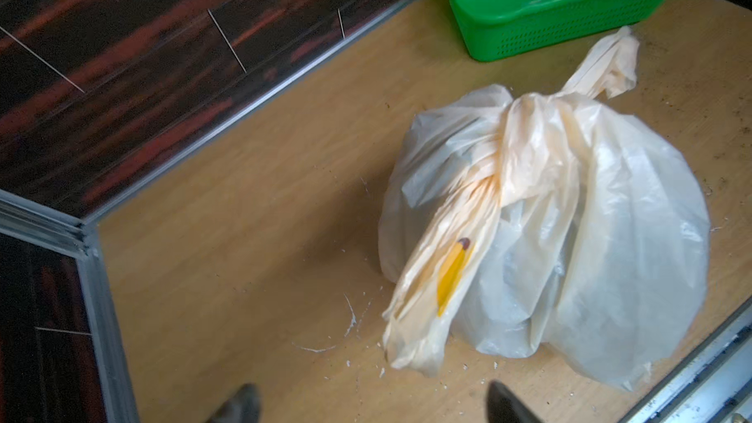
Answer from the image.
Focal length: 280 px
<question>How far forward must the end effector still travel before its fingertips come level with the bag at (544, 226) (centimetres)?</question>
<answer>6.6</answer>
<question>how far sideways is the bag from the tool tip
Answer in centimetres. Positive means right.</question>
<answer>+9.0</answer>
